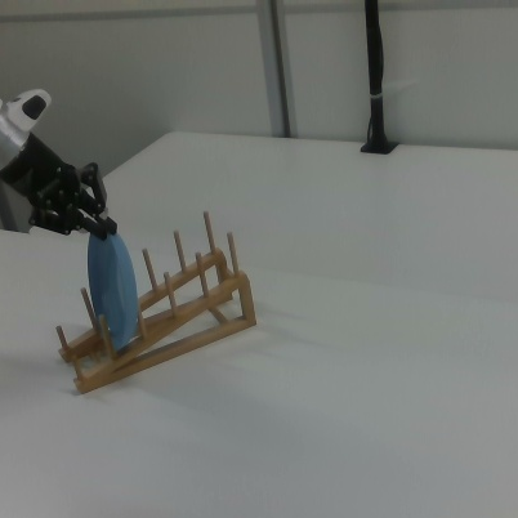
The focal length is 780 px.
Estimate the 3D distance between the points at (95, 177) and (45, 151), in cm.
7.3
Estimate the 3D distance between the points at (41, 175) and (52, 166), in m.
0.020
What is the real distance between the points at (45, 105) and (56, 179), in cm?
9.9
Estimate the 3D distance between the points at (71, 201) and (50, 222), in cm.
5.3
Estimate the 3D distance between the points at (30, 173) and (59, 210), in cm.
8.0
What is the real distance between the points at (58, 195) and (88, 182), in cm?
4.5
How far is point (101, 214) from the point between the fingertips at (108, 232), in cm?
4.0
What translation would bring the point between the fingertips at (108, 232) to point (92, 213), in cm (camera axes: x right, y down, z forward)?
-1.5, -2.3, -4.2
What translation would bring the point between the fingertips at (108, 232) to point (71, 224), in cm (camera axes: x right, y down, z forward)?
-4.9, -0.9, -2.3
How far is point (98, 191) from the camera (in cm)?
108.4
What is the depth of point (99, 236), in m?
1.143
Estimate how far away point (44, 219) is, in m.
1.114
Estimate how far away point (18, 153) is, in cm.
102.3
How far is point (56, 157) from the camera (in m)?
1.059
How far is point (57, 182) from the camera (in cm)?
107.1
